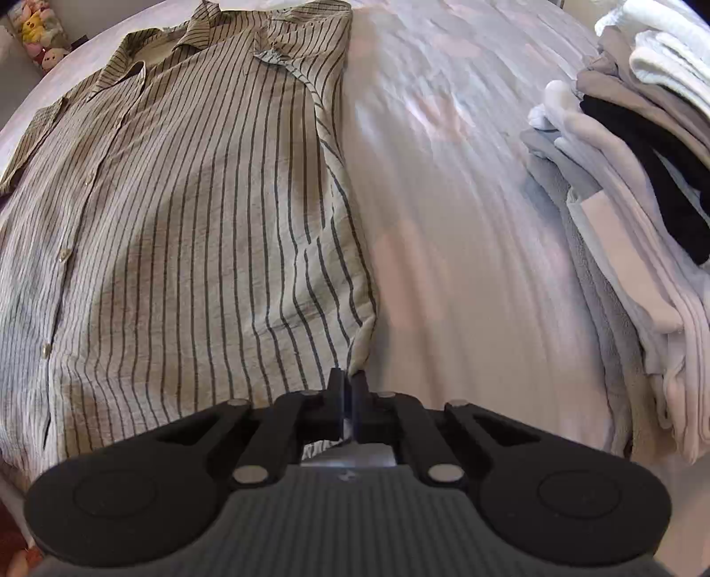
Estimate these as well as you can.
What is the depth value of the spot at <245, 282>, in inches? It's roughly 8.3 in from the lens.
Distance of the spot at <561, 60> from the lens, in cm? That's 33.3 cm.
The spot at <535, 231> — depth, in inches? Maybe 8.7 in.
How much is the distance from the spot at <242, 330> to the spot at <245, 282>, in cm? About 3.3 cm apart.
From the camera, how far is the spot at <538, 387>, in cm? Looks like 17.7 cm.
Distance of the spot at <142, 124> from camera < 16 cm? No
